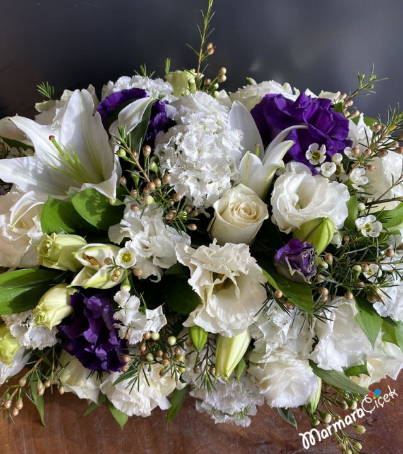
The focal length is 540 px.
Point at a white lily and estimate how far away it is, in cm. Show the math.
Pixel: (258, 160)
Opposite edges: (238, 101), (265, 198)
Size in pixels = √((265 - 238)² + (198 - 101)²) = 101 px
True size ≈ 7.9 cm
Distance from the camera = focal length · true size / size in pixels = 540 · 7.9 / 101 = 42.2 cm
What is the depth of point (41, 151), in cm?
42.1
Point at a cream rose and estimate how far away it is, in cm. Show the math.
Pixel: (238, 216)
Opposite edges: (219, 244), (255, 192)
Size in pixels = √((255 - 219)² + (244 - 192)²) = 63 px
True size ≈ 4.7 cm
Distance from the camera = focal length · true size / size in pixels = 540 · 4.7 / 63 = 40.3 cm
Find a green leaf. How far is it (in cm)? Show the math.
Pixel: (337, 379)
Opposite edges: (309, 365), (367, 393)
Size in pixels = √((367 - 309)² + (393 - 365)²) = 64 px
True size ≈ 5.2 cm
Distance from the camera = focal length · true size / size in pixels = 540 · 5.2 / 64 = 43.9 cm
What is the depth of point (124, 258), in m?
0.395
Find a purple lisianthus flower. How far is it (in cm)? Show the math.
Pixel: (307, 116)
Opposite edges: (251, 110), (351, 141)
Size in pixels = √((351 - 251)² + (141 - 110)²) = 105 px
True size ≈ 8.3 cm
Distance from the camera = focal length · true size / size in pixels = 540 · 8.3 / 105 = 42.7 cm
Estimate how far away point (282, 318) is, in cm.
41.0
